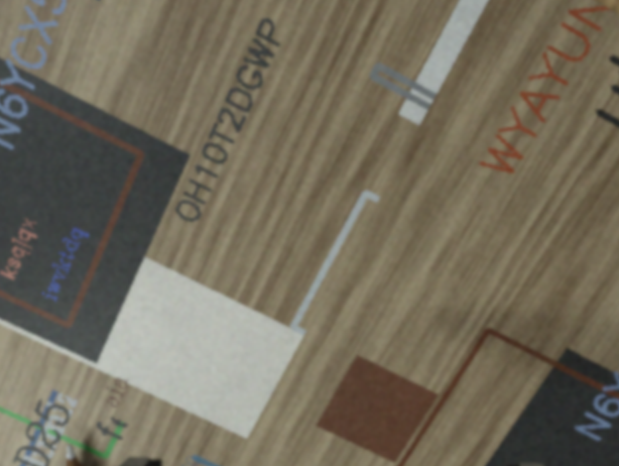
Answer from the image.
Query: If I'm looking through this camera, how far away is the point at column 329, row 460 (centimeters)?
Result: Looks like 23.3 centimeters.
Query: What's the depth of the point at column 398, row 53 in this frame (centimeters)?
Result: I'd estimate 18.6 centimeters.
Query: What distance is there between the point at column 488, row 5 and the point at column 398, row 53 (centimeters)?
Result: The distance is about 3.1 centimeters.
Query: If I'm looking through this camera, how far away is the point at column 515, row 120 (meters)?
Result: Roughly 0.187 meters from the viewpoint.
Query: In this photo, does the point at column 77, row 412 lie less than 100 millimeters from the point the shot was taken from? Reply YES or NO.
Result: NO.
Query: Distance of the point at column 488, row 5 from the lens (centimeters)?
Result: About 17.8 centimeters.
